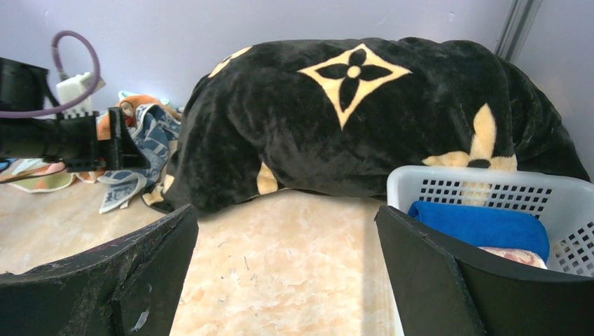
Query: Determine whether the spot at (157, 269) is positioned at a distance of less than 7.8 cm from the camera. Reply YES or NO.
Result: NO.
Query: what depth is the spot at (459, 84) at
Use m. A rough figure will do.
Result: Its depth is about 0.40 m.
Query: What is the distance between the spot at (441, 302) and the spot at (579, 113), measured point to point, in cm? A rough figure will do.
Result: roughly 48 cm
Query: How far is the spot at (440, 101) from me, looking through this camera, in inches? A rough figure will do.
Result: Its depth is about 16 in.
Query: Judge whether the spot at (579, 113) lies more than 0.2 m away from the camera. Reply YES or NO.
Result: YES.
